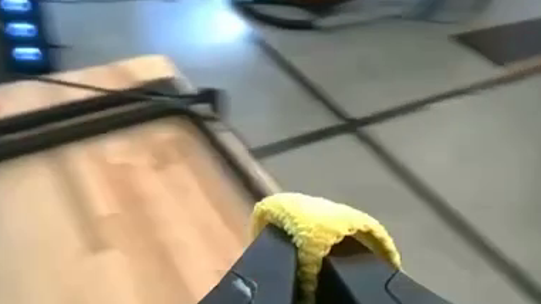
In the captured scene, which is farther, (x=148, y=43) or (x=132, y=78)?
(x=148, y=43)

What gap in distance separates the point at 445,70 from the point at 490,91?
26.9 centimetres

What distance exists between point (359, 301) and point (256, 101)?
2.16 meters

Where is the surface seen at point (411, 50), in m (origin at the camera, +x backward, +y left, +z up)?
(-2.764, -0.830, 0.600)

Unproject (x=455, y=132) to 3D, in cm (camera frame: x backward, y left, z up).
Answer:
(-219.6, -86.8, 9.0)

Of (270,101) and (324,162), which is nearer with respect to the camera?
(324,162)

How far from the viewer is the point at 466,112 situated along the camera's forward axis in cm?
233.1

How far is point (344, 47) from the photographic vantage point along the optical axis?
8.845ft

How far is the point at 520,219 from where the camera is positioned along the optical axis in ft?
5.96

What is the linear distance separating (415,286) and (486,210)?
1955 mm

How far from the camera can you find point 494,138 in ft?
7.20

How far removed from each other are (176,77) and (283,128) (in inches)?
51.72

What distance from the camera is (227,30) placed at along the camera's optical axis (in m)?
2.71

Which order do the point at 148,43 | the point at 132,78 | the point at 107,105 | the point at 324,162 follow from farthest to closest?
the point at 148,43 → the point at 324,162 → the point at 132,78 → the point at 107,105

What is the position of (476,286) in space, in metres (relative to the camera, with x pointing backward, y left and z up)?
(-1.546, -0.687, -0.448)

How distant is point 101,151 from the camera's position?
2.132 ft

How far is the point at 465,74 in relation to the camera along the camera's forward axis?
2.61m

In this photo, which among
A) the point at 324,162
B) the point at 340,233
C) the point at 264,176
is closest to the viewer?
the point at 340,233

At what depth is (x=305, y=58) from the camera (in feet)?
8.38

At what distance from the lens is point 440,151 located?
2.07 m

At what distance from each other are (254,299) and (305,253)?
0.02m

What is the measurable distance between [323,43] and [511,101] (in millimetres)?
1066

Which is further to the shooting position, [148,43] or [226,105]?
[148,43]
